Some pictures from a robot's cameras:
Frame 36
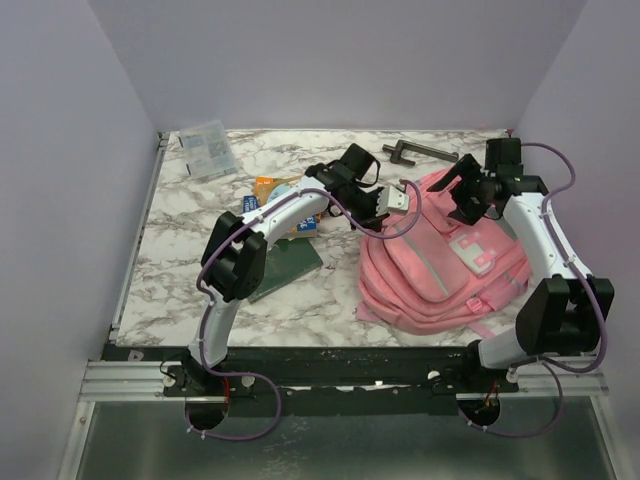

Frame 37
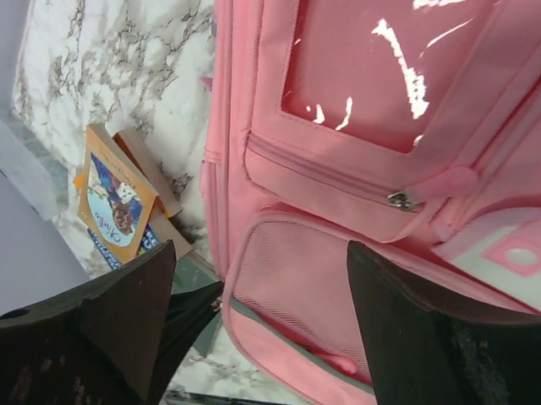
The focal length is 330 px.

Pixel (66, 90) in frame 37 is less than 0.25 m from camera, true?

No

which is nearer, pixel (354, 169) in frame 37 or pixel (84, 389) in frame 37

Pixel (84, 389) in frame 37

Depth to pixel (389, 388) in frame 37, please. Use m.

~0.093 m

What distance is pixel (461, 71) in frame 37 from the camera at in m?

~0.136 m

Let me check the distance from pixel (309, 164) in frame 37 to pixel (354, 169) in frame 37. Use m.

~0.025 m

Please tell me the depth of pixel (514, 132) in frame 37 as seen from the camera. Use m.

~0.134 m

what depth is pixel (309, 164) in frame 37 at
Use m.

~0.182 m

